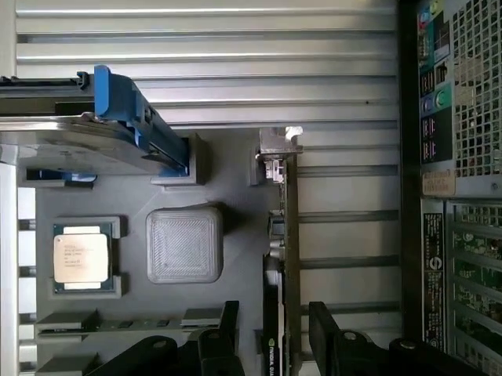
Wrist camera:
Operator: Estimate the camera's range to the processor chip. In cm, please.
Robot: 23.4 cm
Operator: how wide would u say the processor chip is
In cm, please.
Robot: 4.2 cm
